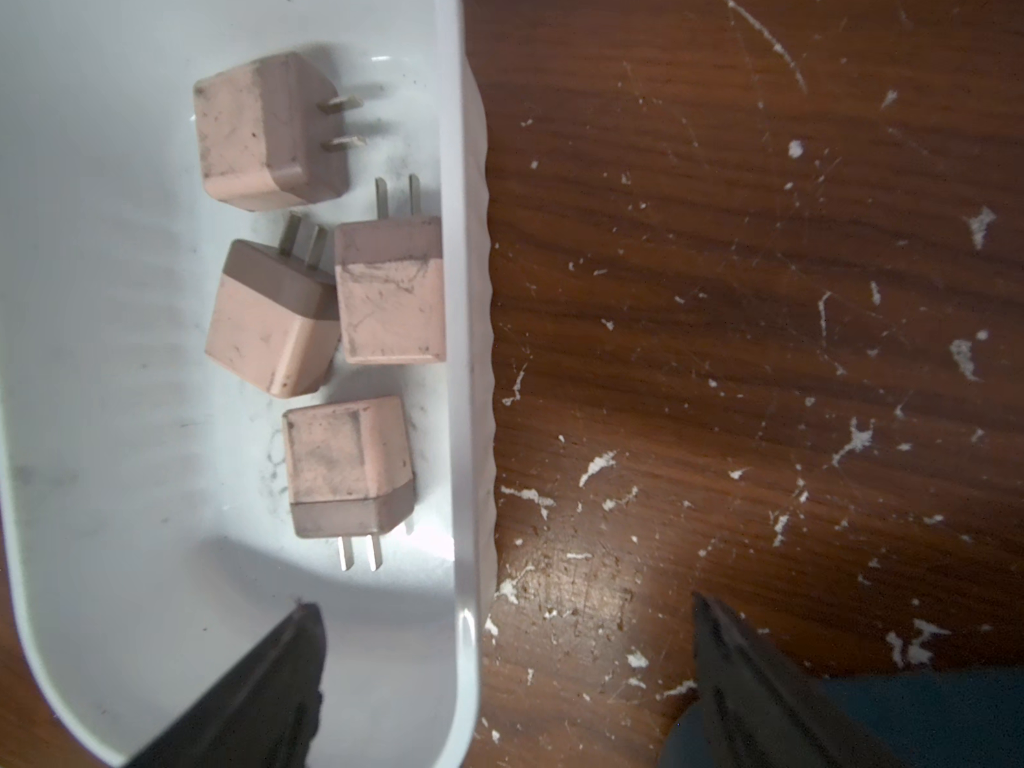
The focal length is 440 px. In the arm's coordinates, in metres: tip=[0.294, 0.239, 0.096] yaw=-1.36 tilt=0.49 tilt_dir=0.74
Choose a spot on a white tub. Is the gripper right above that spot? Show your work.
White tub: at (161, 566)
Going straight down, the gripper lands at: (549, 511)
Gap right in the image: about -0.157 m
Gap up in the image: about -0.027 m
Image right, in the arm's axes = (cos(yaw), sin(yaw)) = (cos(-1.36), sin(-1.36)) = (0.209, -0.978)
Image up, in the arm's axes = (-sin(yaw), cos(yaw)) = (0.978, 0.209)
Move = gap right * image right + gap up * image up = -0.157 * (0.209, -0.978) + (-0.027) * (0.978, 0.209) = (-0.059, 0.148) m
Target = tip + move = (0.294, 0.239) + (-0.059, 0.148) = (0.235, 0.387) m
Distance to move = sqrt((-0.059)^2 + 0.148^2) = 0.159 m
Lined up (within 0.02 m)? 0.159 >= 0.02, so no
